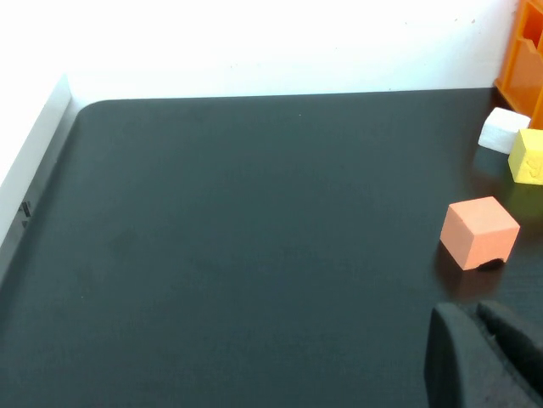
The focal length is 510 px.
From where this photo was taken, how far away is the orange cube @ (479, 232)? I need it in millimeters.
Roughly 376 mm
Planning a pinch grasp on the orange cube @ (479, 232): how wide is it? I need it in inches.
Roughly 2.4 in
